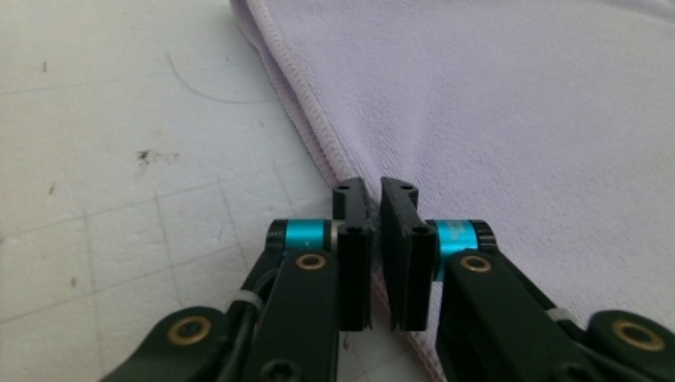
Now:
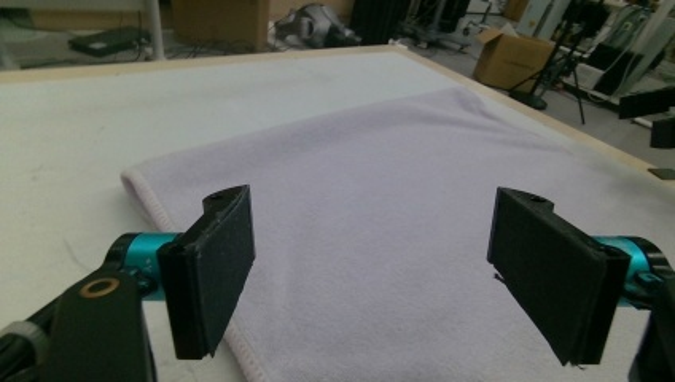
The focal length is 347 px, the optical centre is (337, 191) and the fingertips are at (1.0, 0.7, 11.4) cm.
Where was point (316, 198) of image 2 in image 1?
[456, 61]
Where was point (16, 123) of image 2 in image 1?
out of view
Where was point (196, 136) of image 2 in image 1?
out of view
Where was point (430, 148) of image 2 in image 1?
[607, 35]
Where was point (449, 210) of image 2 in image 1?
[625, 115]
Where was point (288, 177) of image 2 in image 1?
[425, 30]
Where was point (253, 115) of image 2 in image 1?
out of view
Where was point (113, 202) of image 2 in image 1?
[216, 21]
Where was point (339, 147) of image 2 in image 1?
[489, 9]
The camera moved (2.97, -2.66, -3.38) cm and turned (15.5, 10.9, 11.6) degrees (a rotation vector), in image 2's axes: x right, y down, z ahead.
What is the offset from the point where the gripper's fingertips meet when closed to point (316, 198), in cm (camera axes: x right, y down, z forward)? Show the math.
Same point in image 1: (456, 61)
Lens distortion: small
With the camera's turn undone = (456, 61) rotated by (-15.5, -10.9, -11.6) degrees = (364, 150)
Parallax in x = 364 − 316 = 48 px
Pixels from centre = 364 − 337 = 27 px
Depth = (focal length × move right − pixels from centre × move ahead) ÷ parallax = (347 × 2.97 − 27 × (-3.38)) ÷ 48 = (1030.59 − (-91.26)) ÷ 48 = 1121.85 ÷ 48 = 23.4 cm
Right of the camera = (x − centre x) × depth ÷ focal length = (316 − 337) × 23.4 ÷ 347 = -1.4 cm
Down from the camera = (y − centre y) × depth ÷ focal length = (198 − 191) × 23.4 ÷ 347 = 0.5 cm
Offset = (right, down, depth) − fingertips = (-1.4, 0.5, 23.4) − (1.0, 0.7, 11.4) = (-2.4, -0.2, 12.0) cm
Is that point where the fingertips would close? no
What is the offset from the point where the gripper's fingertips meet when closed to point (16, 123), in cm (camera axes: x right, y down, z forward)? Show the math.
Same point in image 1: out of view, so can't triangulate
Depth ≈ 23.4 cm
Right of the camera ≈ -21.9 cm
Down from the camera ≈ -4.6 cm
Offset = (right, down, depth) − fingertips = (-21.9, -4.6, 23.4) − (1.0, 0.7, 11.4) = (-22.9, -5.3, 12.0) cm
Is that point where the fingertips would close? no
